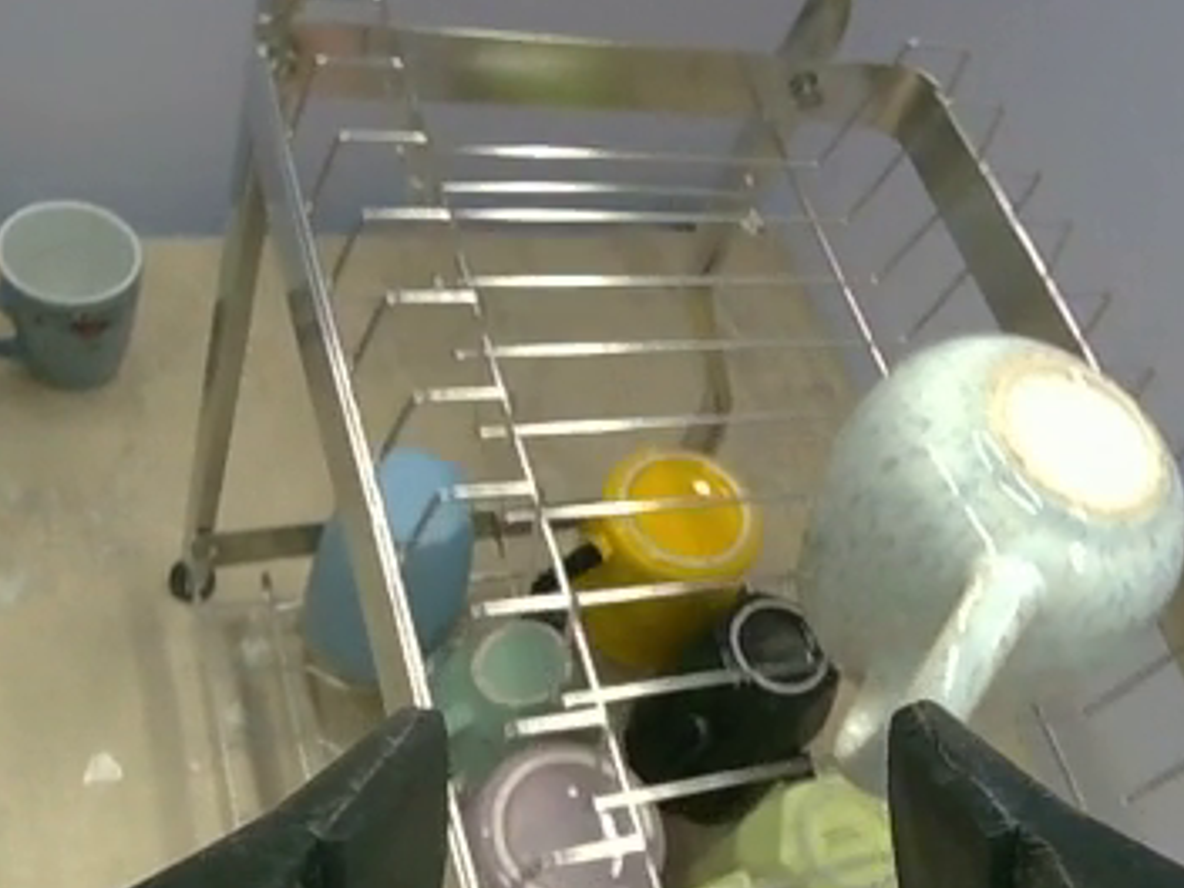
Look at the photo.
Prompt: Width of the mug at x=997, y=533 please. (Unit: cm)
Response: 10.2 cm wide.

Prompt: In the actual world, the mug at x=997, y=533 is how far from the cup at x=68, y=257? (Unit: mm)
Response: It comes to 552 mm.

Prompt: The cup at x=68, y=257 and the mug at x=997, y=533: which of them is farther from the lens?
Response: The cup sits farther back.

